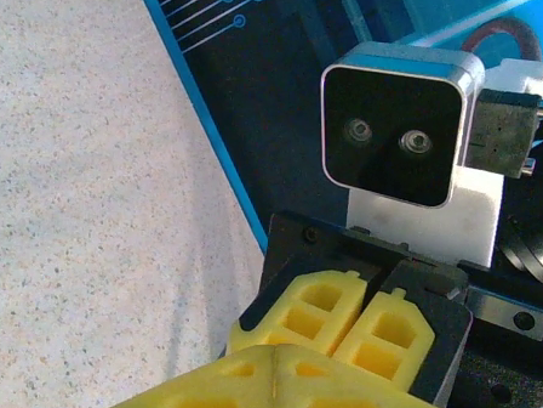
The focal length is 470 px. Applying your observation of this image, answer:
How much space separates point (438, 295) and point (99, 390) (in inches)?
10.55

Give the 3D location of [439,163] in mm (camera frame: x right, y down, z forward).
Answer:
(48, -12, 136)

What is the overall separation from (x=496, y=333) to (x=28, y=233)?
28.5 cm

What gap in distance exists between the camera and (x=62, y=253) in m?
0.33

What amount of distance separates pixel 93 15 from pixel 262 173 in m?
0.31

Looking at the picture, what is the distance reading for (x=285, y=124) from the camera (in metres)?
0.67

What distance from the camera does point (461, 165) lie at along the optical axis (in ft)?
0.45

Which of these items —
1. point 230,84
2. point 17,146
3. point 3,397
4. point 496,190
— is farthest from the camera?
point 230,84

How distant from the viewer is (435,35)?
58.9cm

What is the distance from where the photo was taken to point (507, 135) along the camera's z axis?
12.8cm

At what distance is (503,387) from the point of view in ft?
0.48

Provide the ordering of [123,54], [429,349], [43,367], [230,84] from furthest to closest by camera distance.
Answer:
[230,84]
[123,54]
[43,367]
[429,349]

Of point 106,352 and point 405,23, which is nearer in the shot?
point 106,352

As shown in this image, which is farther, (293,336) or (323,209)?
(323,209)

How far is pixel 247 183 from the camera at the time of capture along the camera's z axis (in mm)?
706

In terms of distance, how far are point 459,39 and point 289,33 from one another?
0.22 m

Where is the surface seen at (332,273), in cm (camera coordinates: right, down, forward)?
(1.8, 2.1, 14.3)

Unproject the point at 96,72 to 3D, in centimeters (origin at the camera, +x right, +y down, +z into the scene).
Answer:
(-16.9, -12.7, 45.2)

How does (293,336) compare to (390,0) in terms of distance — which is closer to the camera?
(293,336)

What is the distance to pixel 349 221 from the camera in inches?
6.96

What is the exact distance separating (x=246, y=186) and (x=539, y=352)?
58.0 centimetres

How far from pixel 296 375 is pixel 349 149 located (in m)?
0.09

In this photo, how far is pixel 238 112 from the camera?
684 millimetres
